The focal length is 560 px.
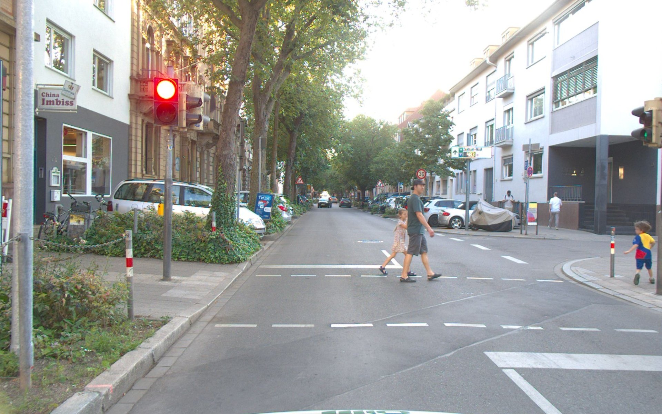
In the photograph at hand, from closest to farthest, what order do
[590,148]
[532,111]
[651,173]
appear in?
[651,173] < [590,148] < [532,111]

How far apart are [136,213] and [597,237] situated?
1735 cm

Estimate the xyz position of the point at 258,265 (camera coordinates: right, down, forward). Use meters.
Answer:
(-1.69, 1.28, 12.00)

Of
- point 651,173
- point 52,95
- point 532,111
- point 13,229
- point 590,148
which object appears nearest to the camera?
point 13,229

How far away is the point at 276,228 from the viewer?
64.8 feet

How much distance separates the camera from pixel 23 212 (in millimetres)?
4278

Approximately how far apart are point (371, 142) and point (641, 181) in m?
44.0

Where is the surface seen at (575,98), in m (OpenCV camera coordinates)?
(11.40, -4.75, 26.47)

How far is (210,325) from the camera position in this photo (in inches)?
261

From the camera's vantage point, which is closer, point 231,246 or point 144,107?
point 231,246

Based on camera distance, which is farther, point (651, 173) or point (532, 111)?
point (532, 111)

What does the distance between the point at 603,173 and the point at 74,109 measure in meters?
20.4

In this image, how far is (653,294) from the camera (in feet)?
30.4

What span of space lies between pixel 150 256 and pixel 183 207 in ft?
14.6

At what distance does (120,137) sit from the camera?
2237cm

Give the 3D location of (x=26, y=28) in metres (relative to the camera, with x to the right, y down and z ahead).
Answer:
(-2.38, -1.28, 4.27)

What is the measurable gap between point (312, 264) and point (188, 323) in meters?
5.90

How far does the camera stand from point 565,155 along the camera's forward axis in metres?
29.0

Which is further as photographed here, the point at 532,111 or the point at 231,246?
the point at 532,111

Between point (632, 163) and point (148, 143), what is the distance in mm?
22580

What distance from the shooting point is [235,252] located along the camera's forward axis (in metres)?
11.8

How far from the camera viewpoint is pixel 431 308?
7.69 metres

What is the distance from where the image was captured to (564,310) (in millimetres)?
7796
